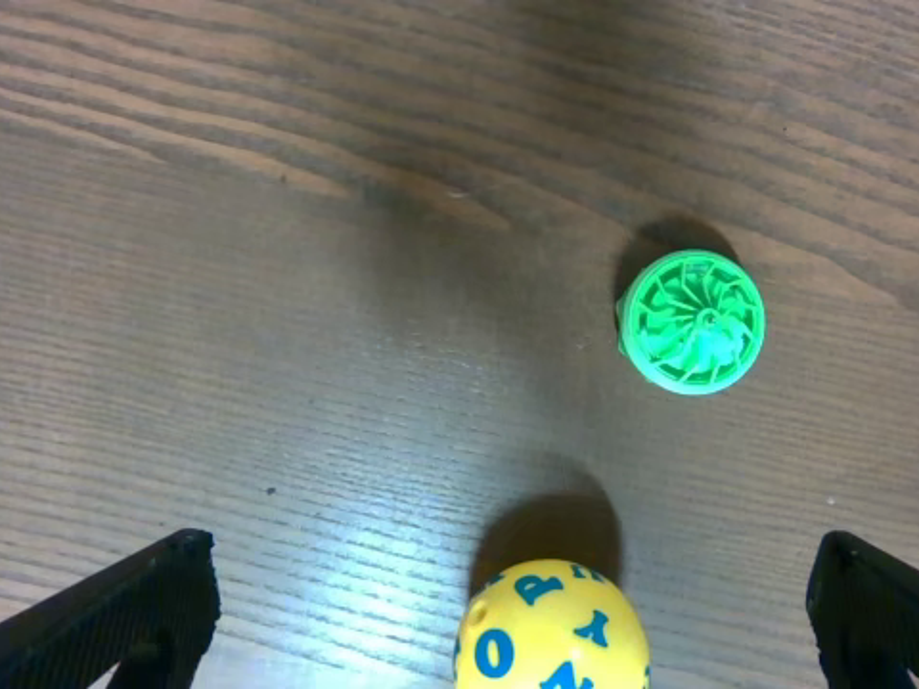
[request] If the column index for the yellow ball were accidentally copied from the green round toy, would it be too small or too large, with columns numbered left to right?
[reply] too large
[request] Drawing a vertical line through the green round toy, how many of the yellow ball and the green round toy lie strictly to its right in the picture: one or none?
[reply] none
